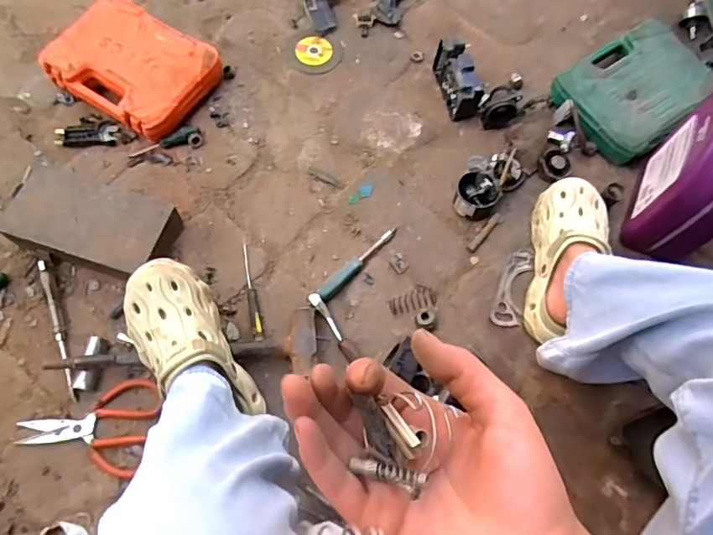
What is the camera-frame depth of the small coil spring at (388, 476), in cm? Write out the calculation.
Edge pixels: (348, 463), (423, 486)
Real size across the line of sight: about 3.5 cm
Size in the image = sqrt((423 - 348)^2 + (486 - 463)^2) = 78 px
Focal length: about 540 px
Depth = focal length * real size / size in the image = 540 * 3.5 / 78 = 24.2 cm
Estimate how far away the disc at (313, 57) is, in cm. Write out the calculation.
Edge pixels: (290, 53), (342, 53)
Real size across the line of sight: about 9.3 cm
Size in the image = 342 - 290 = 52 px
Depth = focal length * real size / size in the image = 540 * 9.3 / 52 = 96.6 cm
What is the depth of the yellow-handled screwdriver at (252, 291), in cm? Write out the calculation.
Edge pixels: (242, 244), (260, 340)
Real size across the line of sight: about 14.5 cm
Size in the image = sqrt((260 - 242)^2 + (340 - 244)^2) = 98 px
Depth = focal length * real size / size in the image = 540 * 14.5 / 98 = 79.9 cm
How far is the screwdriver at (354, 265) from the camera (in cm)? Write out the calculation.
Edge pixels: (320, 297), (397, 227)
Real size across the line of sight: about 15.7 cm
Size in the image = sqrt((397 - 320)^2 + (297 - 227)^2) = 104 px
Depth = focal length * real size / size in the image = 540 * 15.7 / 104 = 81.5 cm
